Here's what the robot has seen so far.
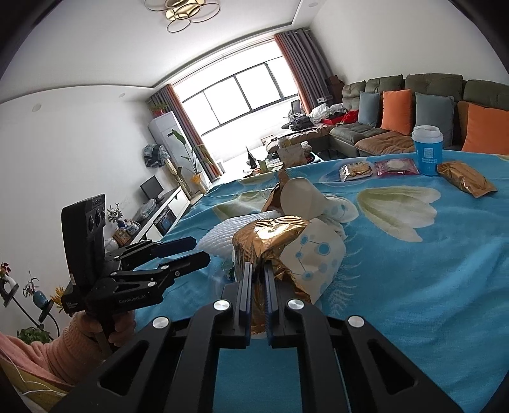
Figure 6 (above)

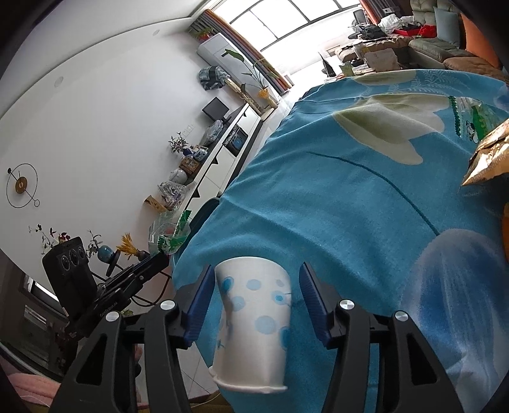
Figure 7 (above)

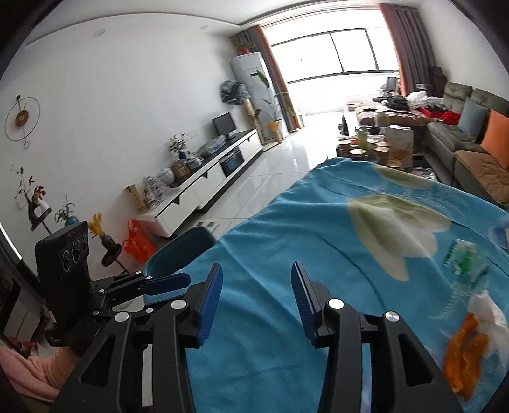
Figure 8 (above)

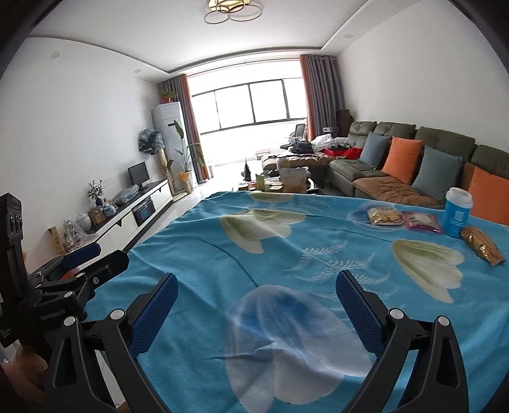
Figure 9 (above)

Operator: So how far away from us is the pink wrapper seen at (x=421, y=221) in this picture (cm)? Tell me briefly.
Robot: About 25.2cm.
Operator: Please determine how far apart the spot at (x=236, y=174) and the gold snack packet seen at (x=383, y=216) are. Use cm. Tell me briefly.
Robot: They're about 368.7cm apart.
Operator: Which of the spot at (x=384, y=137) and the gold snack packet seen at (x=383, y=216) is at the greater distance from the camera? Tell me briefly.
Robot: Farther: the spot at (x=384, y=137)
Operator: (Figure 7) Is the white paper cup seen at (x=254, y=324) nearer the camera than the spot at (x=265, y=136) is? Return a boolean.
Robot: true
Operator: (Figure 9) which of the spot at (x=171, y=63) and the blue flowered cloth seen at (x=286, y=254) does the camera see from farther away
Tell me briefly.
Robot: The spot at (x=171, y=63) is the farther one.
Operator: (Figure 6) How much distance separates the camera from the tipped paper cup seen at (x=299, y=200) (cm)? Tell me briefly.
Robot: Around 20.5cm.
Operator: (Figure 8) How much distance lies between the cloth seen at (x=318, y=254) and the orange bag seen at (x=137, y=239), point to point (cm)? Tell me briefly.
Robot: Straight line: 160.0cm.
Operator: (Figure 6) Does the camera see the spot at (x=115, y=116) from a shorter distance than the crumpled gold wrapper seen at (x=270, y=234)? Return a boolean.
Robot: false
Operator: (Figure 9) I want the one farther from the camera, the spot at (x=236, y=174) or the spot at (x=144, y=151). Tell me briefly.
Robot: The spot at (x=236, y=174) is the more distant one.
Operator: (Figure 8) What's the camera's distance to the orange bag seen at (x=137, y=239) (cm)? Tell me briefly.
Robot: Depth: 140.8cm.
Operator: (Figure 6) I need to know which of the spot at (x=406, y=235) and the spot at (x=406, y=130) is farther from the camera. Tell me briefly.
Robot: The farther one is the spot at (x=406, y=130).
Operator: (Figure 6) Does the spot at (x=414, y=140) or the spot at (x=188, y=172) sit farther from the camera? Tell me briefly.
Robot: I'd go with the spot at (x=188, y=172).
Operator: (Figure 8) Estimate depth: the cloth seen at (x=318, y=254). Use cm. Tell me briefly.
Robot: Roughly 22.1cm from the viewpoint.
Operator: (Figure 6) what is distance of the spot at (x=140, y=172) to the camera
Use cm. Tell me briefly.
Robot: About 257.9cm.
